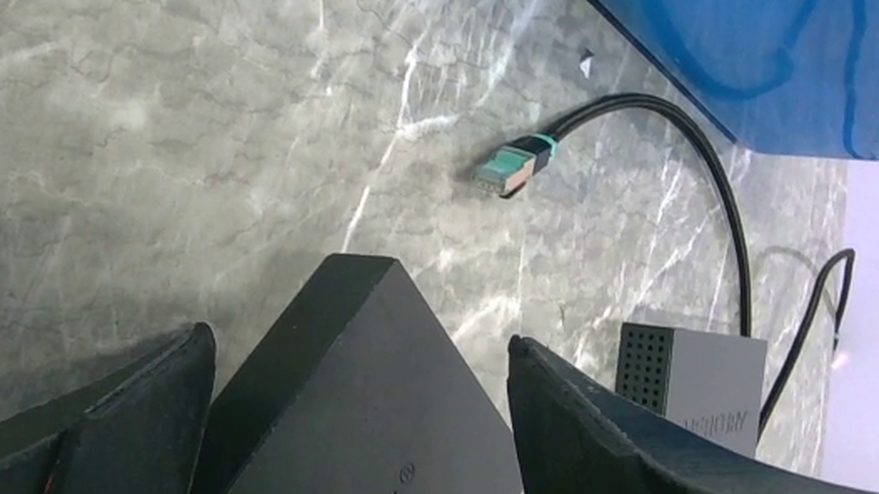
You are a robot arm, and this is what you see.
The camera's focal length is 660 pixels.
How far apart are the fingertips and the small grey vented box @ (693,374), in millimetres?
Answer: 233 mm
